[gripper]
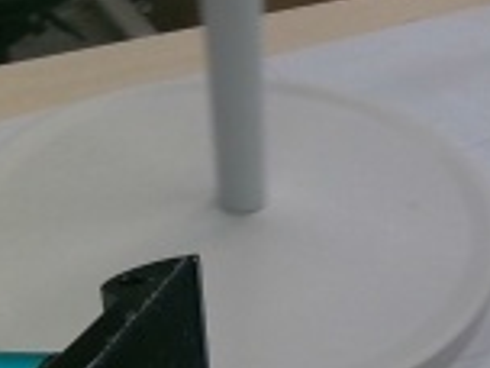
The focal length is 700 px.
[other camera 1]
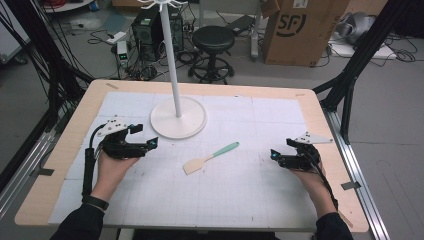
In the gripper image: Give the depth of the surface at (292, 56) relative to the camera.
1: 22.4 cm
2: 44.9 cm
2

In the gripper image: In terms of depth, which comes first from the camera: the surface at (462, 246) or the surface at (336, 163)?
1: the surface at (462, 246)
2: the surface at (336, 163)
1

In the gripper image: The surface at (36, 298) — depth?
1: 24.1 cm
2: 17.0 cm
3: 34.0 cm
1

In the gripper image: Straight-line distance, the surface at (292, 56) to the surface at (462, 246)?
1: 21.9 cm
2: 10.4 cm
1

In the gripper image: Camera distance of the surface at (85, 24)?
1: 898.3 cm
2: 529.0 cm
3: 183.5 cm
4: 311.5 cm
3

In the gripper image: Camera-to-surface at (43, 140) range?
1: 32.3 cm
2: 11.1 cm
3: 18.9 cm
1

